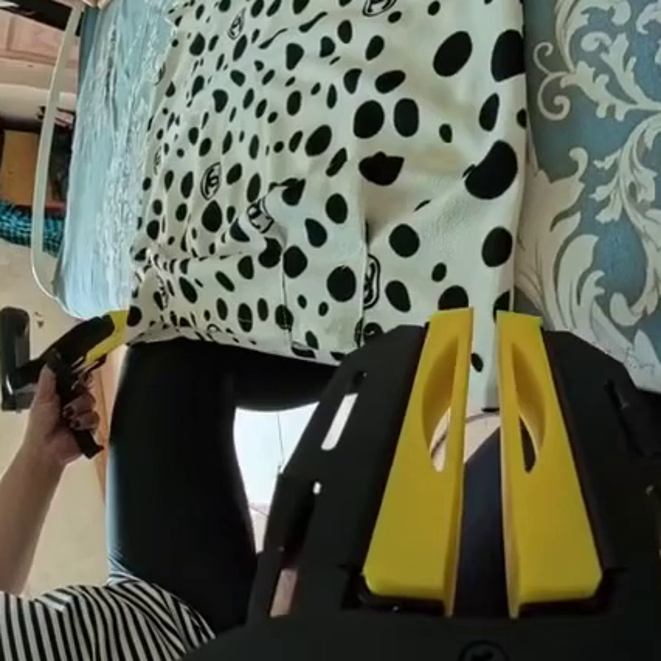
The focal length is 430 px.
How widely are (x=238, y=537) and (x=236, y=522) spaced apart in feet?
0.074

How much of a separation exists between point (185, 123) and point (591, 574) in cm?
67.0

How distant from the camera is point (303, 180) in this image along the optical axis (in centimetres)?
37.3

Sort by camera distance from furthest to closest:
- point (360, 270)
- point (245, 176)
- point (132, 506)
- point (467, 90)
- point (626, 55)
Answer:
point (132, 506), point (245, 176), point (360, 270), point (467, 90), point (626, 55)

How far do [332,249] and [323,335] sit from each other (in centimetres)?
7.2

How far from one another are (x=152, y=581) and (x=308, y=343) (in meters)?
0.412

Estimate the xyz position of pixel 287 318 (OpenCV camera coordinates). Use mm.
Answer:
(-39, -11, 408)

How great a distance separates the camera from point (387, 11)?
0.310 m

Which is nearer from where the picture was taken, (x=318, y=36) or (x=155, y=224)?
(x=318, y=36)

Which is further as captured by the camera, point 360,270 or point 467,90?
point 360,270

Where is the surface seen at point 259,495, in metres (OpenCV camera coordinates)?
(-0.302, 0.629, 1.678)

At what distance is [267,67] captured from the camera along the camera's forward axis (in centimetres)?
43.8

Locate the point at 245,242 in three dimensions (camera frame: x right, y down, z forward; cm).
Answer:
(-8.7, -8.6, 44.3)

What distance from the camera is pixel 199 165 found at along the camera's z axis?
1.774 feet

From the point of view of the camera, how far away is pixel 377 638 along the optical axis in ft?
0.160

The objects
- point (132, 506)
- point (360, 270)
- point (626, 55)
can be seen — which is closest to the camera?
point (626, 55)

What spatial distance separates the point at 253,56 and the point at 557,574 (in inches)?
21.67

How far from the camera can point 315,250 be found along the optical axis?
1.195 ft

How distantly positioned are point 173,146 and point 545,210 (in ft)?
1.828

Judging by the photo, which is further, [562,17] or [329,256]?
[329,256]

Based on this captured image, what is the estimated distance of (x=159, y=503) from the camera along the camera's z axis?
0.576 meters

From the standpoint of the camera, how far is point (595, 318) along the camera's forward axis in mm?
205

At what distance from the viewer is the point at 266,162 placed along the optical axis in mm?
425
